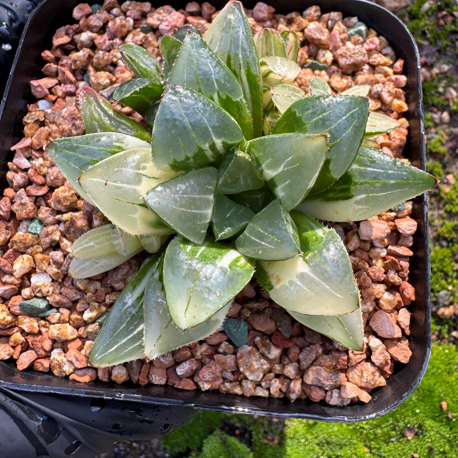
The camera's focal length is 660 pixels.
How much jaw opening does the green leaf at pixel (369, 189) require?
A: 2.7 centimeters
B: 1.3 centimeters
Answer: B
Find the real distance, not the image one, between the green leaf at pixel (369, 189) and the dark green pebble at pixel (35, 306).
A: 17.8 centimeters
B: 7.8 centimeters
C: 11.8 centimeters
Answer: B
